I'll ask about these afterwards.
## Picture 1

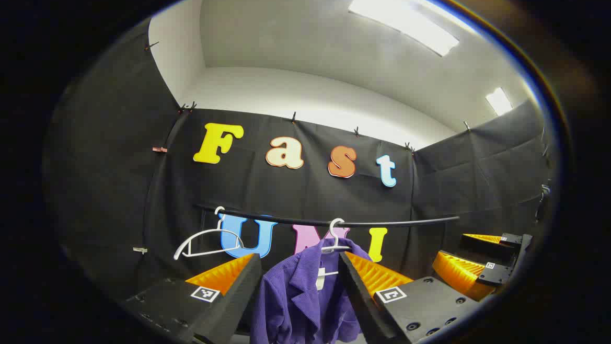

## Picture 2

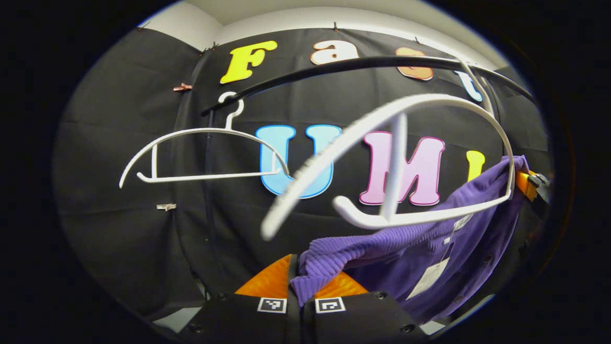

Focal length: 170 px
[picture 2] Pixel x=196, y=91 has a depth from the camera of 746 millimetres.
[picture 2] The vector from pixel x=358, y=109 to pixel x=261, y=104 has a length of 406 millimetres.
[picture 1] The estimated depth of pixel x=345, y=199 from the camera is 1021 millimetres.
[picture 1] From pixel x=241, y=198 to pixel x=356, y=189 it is 727 millimetres.
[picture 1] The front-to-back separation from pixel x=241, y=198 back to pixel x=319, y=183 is 140 millimetres.
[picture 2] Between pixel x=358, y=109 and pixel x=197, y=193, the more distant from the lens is pixel x=197, y=193.
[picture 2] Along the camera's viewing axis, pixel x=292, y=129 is 614 millimetres out.
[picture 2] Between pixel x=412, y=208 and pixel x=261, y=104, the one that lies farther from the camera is pixel x=261, y=104.
